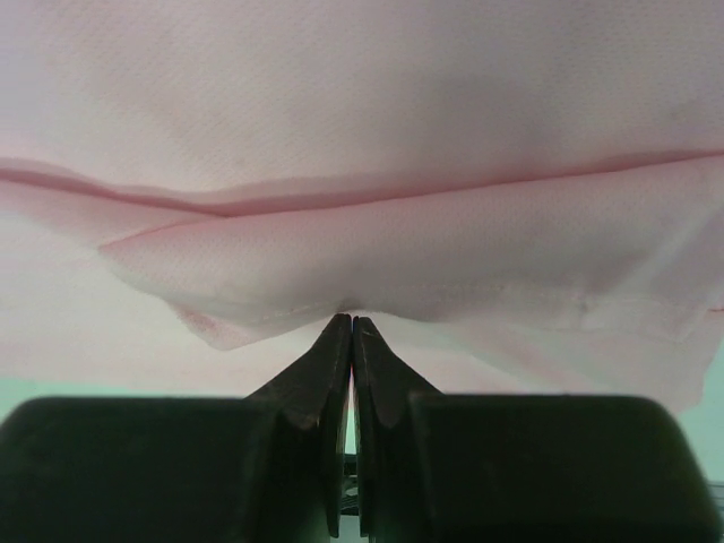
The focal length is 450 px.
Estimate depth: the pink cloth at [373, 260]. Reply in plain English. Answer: The camera is separated from the pink cloth at [373, 260] by 12.6cm.
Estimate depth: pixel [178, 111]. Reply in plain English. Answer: The camera is separated from pixel [178, 111] by 10.3cm.
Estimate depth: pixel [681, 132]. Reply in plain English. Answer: The camera is separated from pixel [681, 132] by 10.3cm.
